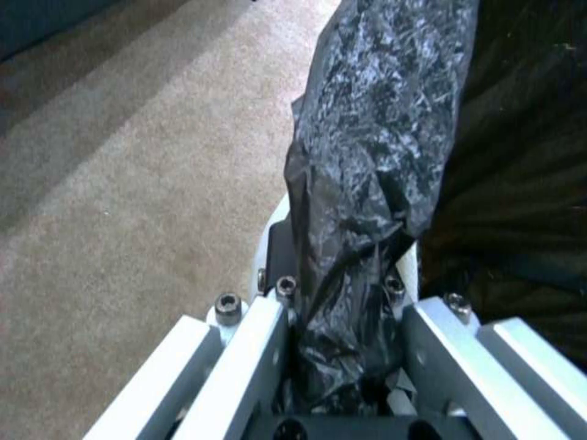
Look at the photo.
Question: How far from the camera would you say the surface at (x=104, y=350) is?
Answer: ~0.404 m

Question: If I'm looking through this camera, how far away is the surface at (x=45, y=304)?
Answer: ~0.409 m

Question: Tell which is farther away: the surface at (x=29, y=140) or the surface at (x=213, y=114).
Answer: the surface at (x=213, y=114)

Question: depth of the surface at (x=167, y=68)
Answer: ~0.682 m

